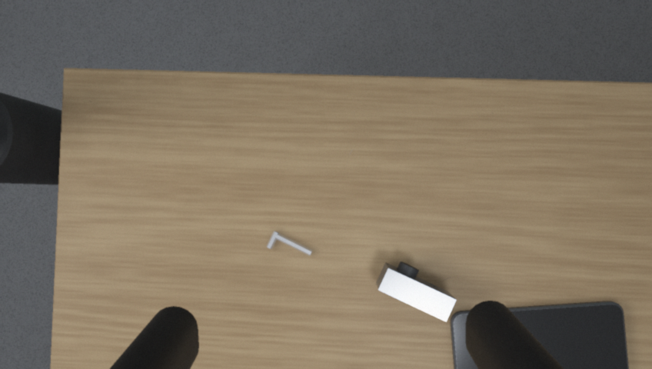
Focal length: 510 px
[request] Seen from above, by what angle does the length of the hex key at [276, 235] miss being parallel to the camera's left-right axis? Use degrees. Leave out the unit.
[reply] 26
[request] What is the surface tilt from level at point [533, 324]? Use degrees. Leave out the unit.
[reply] 0
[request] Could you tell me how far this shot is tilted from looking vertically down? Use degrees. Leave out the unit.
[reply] 3
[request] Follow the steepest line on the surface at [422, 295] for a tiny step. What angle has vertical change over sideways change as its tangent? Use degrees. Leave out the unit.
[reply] 0
